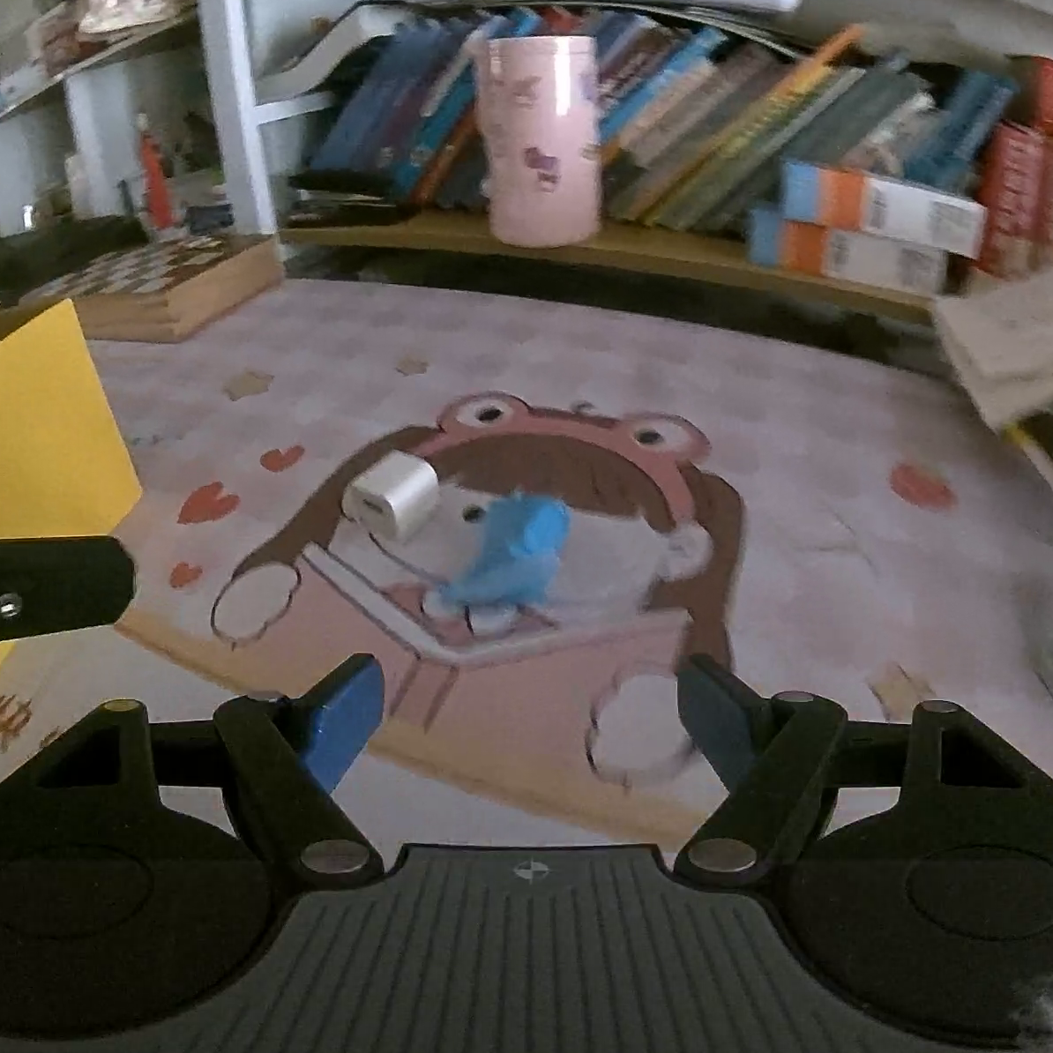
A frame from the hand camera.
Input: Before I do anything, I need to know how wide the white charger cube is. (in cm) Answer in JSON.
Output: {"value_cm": 3.4}
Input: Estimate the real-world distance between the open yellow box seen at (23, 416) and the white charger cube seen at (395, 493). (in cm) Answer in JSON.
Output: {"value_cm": 17.9}
